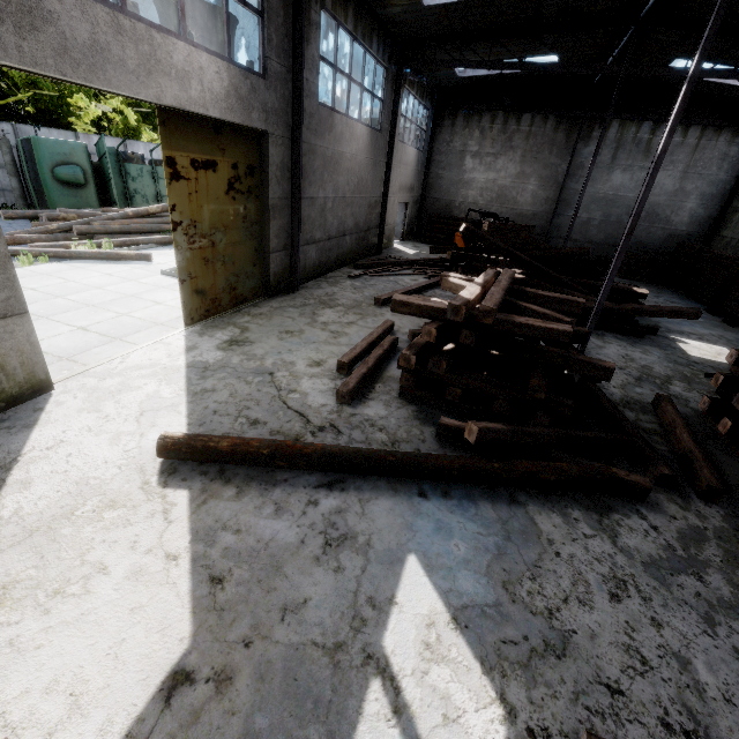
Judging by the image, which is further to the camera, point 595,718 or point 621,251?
point 621,251

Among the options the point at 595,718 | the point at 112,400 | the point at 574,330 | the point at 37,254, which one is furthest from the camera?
the point at 37,254

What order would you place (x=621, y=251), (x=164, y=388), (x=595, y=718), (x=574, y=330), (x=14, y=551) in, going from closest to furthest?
(x=595, y=718) → (x=14, y=551) → (x=164, y=388) → (x=574, y=330) → (x=621, y=251)

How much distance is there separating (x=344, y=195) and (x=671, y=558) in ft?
42.0

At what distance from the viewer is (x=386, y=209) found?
55.4 feet

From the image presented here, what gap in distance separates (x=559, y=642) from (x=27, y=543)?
4.70m

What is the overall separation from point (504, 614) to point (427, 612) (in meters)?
0.67

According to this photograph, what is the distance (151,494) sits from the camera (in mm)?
3926

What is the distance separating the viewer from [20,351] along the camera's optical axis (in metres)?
4.85

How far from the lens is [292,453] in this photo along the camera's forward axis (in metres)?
4.30

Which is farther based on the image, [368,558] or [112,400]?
[112,400]

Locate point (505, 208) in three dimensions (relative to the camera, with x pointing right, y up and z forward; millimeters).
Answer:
(8216, 9754, 22375)

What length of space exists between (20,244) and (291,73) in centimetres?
1095

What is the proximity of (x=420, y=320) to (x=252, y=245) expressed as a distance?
4.68 m

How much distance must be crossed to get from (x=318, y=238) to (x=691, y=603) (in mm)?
11562

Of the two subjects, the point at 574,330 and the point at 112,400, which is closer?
the point at 112,400

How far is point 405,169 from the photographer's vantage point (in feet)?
62.5

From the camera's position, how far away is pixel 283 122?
8797mm

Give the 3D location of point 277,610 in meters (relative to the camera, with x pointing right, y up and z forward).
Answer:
(-0.76, -1.98, 3.04)

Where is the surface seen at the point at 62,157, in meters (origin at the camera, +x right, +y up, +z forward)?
(-12.96, 8.96, 15.62)

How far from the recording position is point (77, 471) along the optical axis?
4.09m

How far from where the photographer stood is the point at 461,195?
2289 centimetres

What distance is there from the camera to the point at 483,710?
260cm
